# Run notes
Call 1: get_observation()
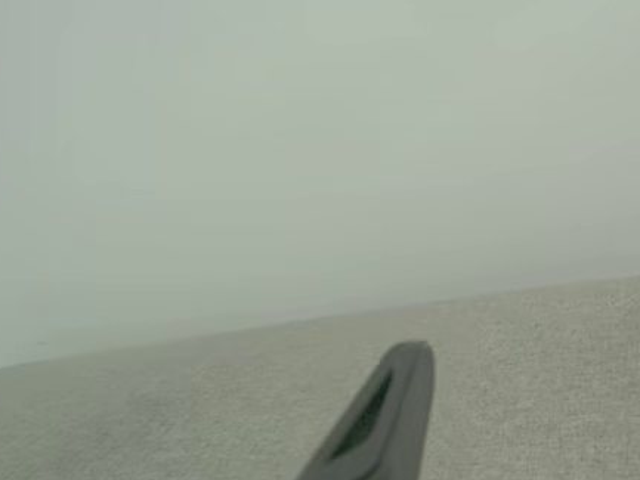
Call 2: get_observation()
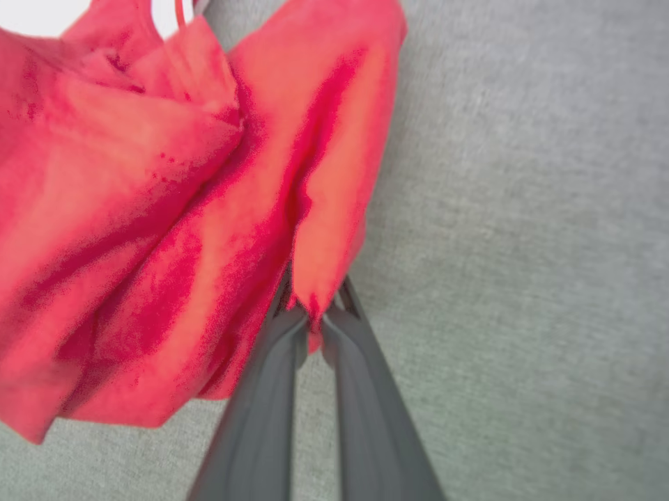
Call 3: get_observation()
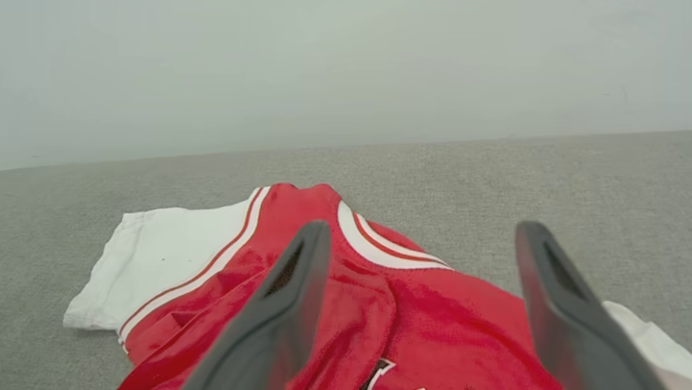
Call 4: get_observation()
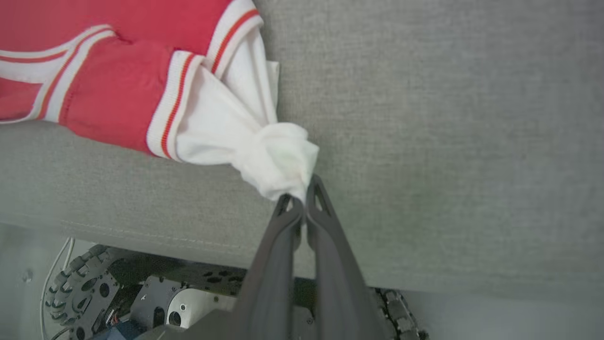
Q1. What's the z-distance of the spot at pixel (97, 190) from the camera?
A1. It's 6.4 in away.

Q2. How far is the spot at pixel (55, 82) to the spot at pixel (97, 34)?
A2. About 1.8 in apart.

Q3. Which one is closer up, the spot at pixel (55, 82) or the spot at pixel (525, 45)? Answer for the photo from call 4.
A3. Going with the spot at pixel (525, 45).

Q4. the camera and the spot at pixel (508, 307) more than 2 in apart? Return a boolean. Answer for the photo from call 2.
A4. true

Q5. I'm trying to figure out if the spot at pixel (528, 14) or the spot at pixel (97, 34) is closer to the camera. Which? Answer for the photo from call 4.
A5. The spot at pixel (528, 14).

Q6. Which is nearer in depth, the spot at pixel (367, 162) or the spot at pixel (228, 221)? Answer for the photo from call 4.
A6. Going with the spot at pixel (367, 162).

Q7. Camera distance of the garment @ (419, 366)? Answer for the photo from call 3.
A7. I'd say 9.1 in.

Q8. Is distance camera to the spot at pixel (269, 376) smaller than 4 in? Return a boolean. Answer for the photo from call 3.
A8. true

